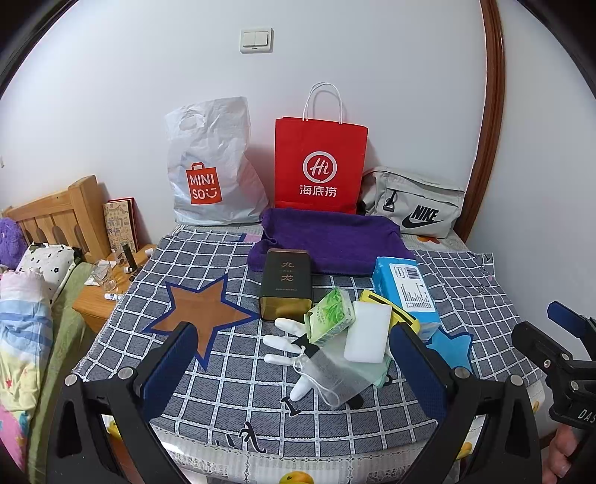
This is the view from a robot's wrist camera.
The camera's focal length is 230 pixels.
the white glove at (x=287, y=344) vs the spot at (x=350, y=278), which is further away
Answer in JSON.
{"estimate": "spot at (x=350, y=278)"}
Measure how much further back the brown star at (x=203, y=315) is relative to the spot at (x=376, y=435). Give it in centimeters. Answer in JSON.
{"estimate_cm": 14.2}
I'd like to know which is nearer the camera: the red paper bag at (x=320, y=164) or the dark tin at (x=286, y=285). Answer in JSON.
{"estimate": "dark tin"}
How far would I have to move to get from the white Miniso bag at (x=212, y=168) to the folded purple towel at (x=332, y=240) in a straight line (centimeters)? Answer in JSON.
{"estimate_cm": 32.8}
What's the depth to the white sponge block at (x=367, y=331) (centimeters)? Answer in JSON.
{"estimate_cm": 27.4}
